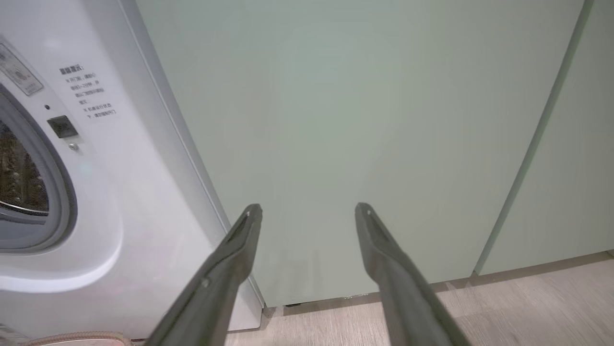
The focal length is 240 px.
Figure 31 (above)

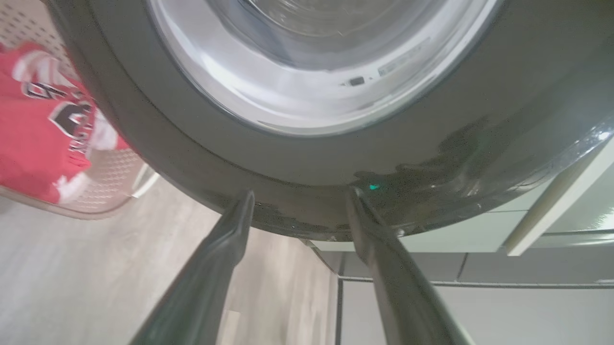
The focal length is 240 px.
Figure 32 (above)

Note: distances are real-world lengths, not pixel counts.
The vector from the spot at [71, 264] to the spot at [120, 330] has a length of 6.5 inches.
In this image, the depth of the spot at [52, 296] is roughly 14.0 inches.
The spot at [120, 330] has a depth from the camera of 17.3 inches.
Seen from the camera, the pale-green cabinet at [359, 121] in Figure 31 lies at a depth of 10.4 inches.
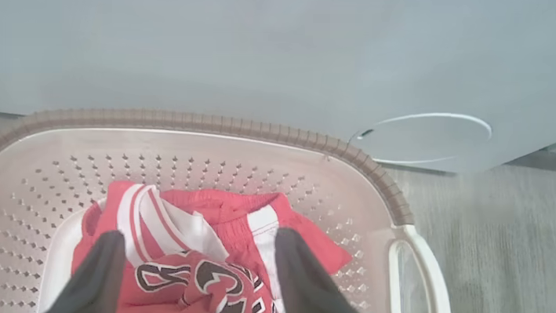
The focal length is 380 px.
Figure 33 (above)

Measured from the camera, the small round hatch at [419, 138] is 14.6 inches away.
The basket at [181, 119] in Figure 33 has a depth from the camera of 10.1 inches.
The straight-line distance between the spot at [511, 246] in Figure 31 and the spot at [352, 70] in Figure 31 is 17.5 inches.
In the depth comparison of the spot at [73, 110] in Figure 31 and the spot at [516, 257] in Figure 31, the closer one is the spot at [73, 110] in Figure 31.
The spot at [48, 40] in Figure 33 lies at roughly 9.5 inches from the camera.
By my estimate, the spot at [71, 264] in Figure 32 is 15.2 inches from the camera.
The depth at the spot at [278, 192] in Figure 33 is 12.8 inches.
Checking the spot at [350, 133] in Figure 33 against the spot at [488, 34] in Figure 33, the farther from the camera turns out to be the spot at [350, 133] in Figure 33.
